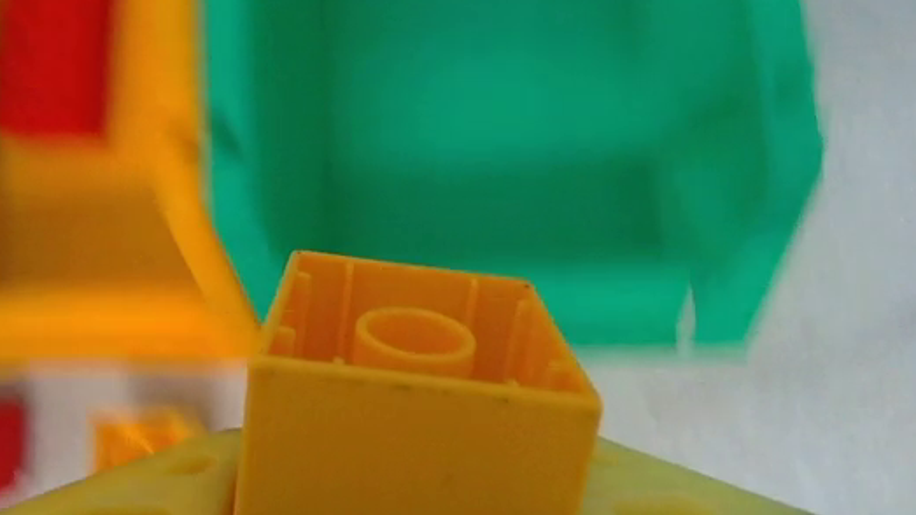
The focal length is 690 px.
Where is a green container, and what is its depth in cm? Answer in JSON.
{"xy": [507, 46], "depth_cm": 21.4}
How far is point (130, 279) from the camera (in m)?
0.233
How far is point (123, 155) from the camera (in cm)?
23.6
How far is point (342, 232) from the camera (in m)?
0.218
